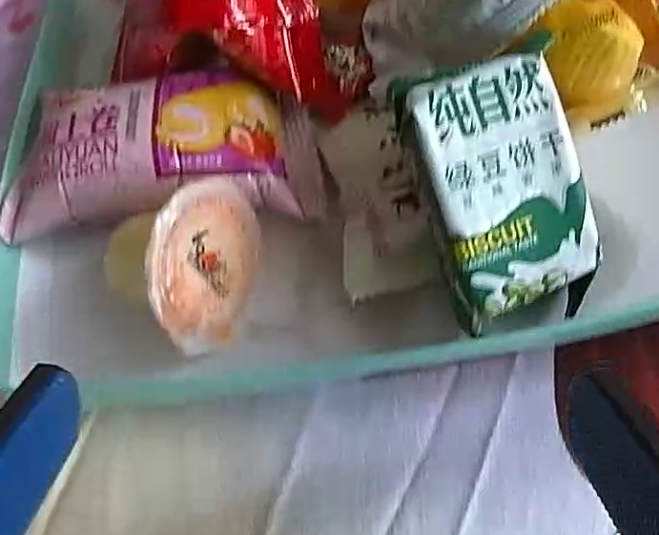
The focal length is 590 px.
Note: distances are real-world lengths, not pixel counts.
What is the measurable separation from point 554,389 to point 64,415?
0.13m

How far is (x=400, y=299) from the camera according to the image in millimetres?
177

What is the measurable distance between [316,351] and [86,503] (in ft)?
0.28

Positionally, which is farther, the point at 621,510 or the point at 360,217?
the point at 360,217

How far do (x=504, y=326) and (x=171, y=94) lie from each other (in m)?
0.12

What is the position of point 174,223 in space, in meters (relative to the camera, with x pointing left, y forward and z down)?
(0.041, 0.152, -0.011)

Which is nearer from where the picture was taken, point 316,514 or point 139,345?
point 316,514

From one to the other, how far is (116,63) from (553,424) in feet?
0.62

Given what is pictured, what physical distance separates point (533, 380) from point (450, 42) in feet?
0.34

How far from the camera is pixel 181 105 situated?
0.17m

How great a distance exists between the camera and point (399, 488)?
0.507 feet

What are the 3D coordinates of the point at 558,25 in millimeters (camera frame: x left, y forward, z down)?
(-69, 154, -70)

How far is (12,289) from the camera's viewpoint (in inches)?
6.88

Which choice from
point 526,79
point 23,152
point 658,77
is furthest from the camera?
point 23,152

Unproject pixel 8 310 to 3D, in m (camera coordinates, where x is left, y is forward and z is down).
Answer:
(0.104, 0.170, 0.016)

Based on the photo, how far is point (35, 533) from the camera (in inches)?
6.15

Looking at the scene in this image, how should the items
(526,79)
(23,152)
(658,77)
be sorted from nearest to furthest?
(526,79) < (658,77) < (23,152)

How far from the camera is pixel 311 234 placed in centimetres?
18.9

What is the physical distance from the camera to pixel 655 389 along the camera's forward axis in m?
0.15

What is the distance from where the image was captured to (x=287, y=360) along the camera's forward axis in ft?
0.57

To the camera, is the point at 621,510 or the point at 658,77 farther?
the point at 658,77

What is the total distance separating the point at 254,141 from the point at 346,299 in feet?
0.18

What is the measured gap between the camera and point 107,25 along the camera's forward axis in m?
0.25
